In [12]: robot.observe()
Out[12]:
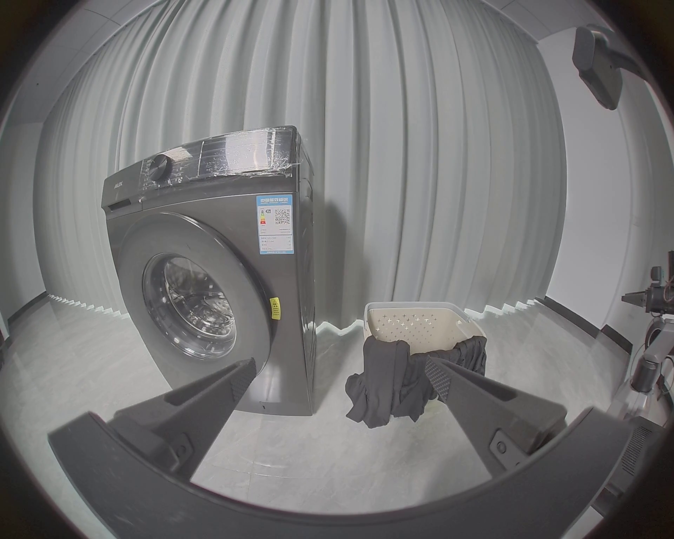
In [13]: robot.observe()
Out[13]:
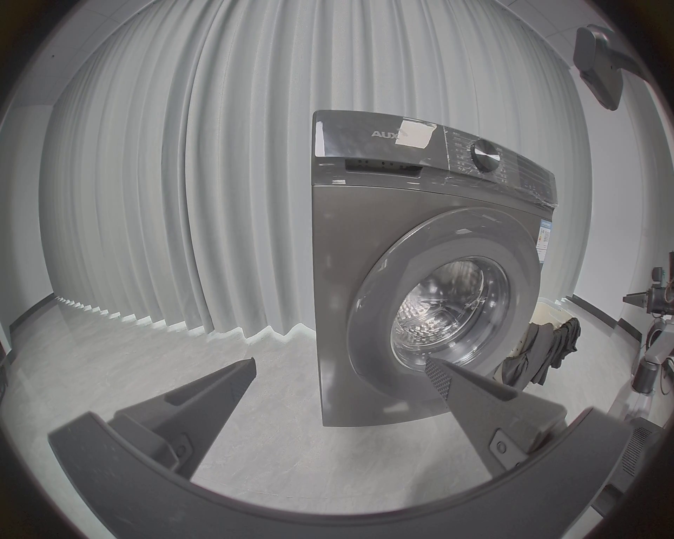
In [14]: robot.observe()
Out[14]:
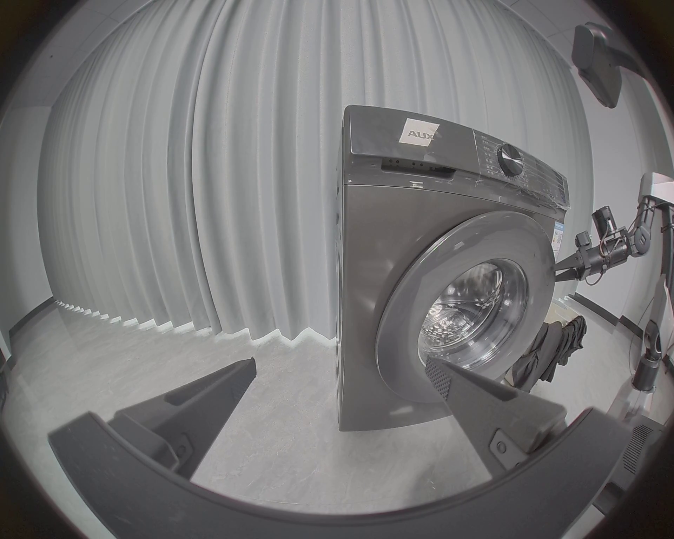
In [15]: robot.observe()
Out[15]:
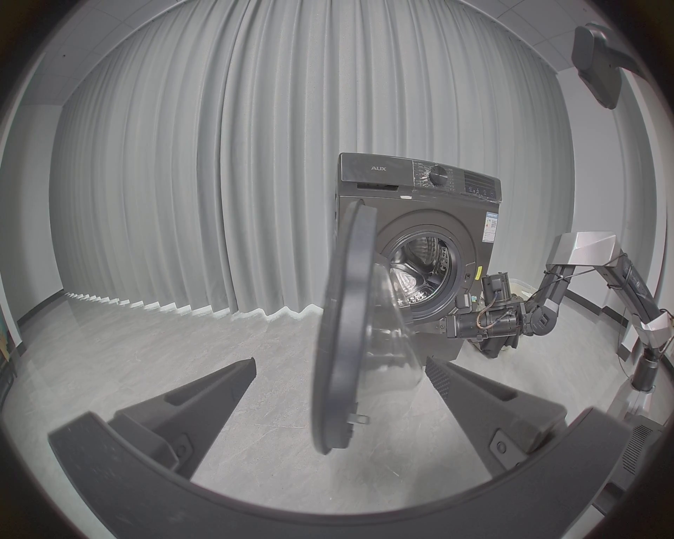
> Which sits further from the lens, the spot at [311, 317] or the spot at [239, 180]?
the spot at [311, 317]
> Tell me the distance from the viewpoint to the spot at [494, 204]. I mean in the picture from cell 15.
around 508 millimeters
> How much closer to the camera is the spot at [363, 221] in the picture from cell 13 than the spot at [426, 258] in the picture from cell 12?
666 millimeters
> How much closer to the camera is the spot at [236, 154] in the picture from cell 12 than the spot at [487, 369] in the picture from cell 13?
100 millimeters
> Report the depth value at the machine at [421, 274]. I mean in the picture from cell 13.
around 296 millimeters
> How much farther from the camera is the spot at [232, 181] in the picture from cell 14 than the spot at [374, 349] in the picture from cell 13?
332 millimeters
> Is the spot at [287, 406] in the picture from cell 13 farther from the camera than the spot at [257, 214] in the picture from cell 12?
yep
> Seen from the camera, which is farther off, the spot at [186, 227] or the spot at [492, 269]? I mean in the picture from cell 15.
the spot at [492, 269]
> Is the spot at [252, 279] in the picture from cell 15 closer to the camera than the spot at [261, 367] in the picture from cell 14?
nope
